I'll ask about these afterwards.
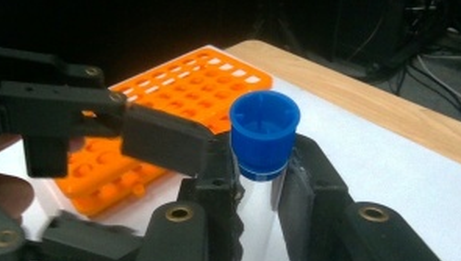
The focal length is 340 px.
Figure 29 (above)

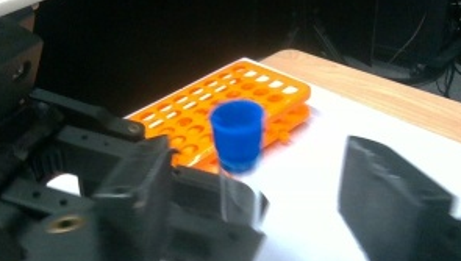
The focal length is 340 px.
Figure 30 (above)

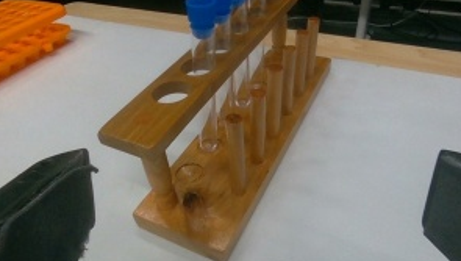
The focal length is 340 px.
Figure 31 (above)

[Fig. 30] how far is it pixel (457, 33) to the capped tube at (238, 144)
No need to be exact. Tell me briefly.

About 181 cm apart.

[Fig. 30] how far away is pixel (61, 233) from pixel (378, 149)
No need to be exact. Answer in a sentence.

My estimate is 8 cm.

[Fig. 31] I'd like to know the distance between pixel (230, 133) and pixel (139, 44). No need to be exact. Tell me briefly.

31 cm or so.

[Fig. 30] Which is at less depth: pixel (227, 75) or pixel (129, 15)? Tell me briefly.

Pixel (227, 75), by the look of it.

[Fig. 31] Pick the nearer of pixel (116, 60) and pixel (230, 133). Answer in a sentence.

Pixel (230, 133) is in front.

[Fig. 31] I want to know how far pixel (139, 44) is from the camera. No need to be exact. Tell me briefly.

Somewhere near 45 cm.

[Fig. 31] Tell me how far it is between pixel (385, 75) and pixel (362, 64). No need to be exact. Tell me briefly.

Roughly 3 cm in a straight line.

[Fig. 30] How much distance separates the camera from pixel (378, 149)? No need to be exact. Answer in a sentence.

I'd estimate 9 cm.

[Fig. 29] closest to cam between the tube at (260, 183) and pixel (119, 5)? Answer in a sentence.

I'd say the tube at (260, 183).

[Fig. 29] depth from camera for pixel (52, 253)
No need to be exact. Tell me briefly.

Maybe 9 cm.

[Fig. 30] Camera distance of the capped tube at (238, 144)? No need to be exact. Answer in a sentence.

It's about 10 cm away.

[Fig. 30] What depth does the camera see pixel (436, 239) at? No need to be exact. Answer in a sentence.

That's 7 cm.

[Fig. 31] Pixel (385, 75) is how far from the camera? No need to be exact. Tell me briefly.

Close to 34 cm.

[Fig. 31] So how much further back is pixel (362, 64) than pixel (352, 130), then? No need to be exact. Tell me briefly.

Around 8 cm deeper.

